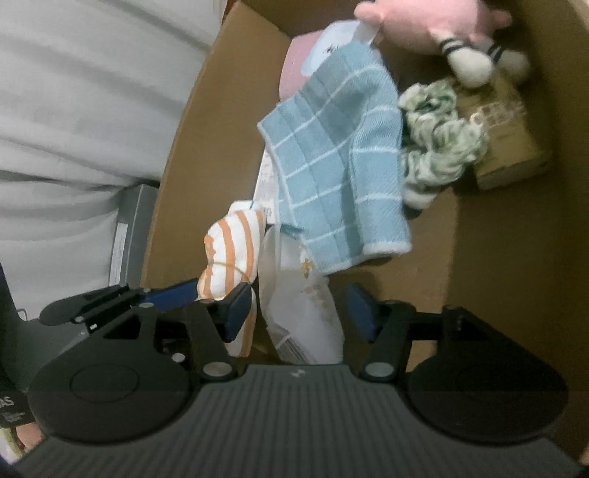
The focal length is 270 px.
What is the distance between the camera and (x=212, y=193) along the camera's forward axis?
28.0cm

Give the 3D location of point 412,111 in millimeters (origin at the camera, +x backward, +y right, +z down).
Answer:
(-162, 75, -78)

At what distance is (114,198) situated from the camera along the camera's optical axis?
105.2 centimetres

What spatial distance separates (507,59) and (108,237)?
1.398 meters

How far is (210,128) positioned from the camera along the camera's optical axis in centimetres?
27.5

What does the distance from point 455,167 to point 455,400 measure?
0.136 metres

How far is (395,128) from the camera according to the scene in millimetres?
165

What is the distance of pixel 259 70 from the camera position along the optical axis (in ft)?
1.008

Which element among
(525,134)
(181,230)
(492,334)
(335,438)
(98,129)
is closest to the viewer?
(335,438)

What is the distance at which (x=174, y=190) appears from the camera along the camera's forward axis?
0.827 ft

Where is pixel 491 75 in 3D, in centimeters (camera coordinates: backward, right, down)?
(-13.0, 12.9, -10.3)

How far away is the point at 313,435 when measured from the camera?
1.50 inches

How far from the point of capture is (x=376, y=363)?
6.0cm

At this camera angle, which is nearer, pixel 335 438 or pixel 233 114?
pixel 335 438

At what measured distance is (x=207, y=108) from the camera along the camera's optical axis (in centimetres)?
27.0

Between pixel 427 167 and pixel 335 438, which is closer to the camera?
pixel 335 438

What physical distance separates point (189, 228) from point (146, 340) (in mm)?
213

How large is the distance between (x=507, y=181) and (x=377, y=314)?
138 millimetres

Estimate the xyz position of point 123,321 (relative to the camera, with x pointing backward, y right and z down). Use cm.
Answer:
(-7.3, -5.9, 3.1)

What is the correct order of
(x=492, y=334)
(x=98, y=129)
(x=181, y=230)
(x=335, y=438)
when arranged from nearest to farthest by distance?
(x=335, y=438), (x=492, y=334), (x=181, y=230), (x=98, y=129)

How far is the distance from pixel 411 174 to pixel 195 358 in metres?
0.155

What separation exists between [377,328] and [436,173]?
0.354ft

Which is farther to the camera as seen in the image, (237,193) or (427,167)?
(237,193)
